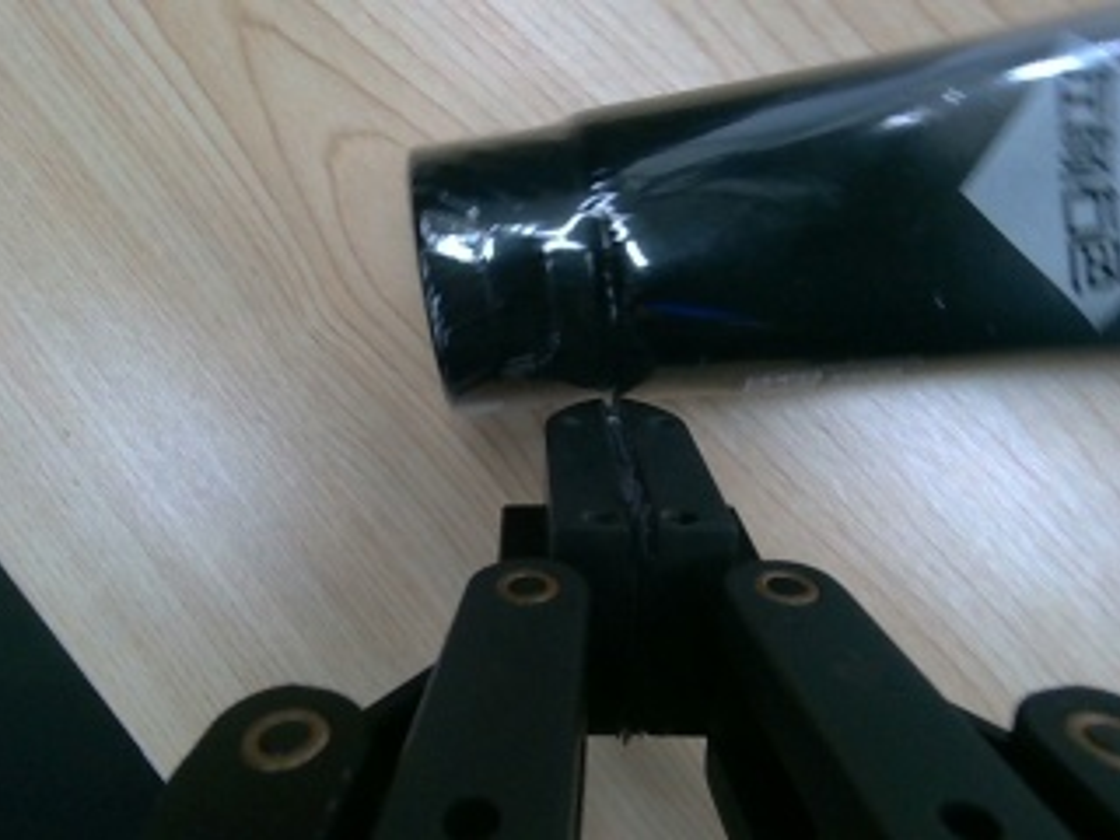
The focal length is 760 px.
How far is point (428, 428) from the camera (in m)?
0.13
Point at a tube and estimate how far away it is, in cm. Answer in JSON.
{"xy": [1013, 190], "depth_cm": 9.8}
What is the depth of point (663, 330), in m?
0.09
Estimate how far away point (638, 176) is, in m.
0.08
